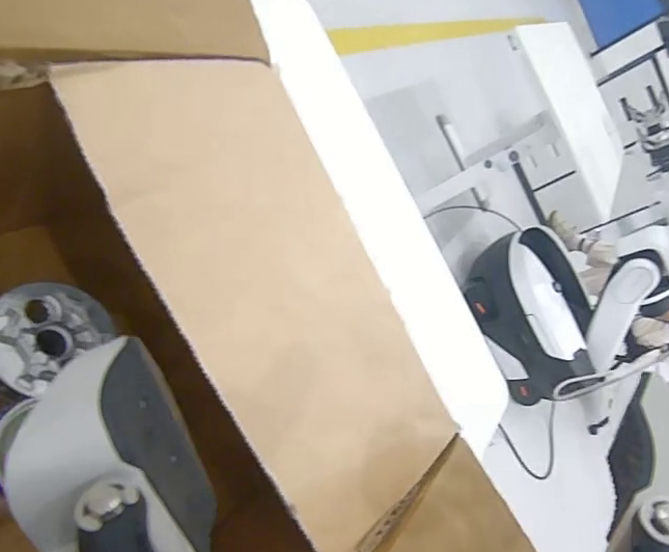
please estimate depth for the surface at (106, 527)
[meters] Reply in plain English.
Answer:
Relative to the camera, the surface at (106, 527) sits at a depth of 0.068 m.
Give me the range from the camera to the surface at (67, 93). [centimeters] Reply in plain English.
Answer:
The surface at (67, 93) has a depth from the camera of 19.5 cm.
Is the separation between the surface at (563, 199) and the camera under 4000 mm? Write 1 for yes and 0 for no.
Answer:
1
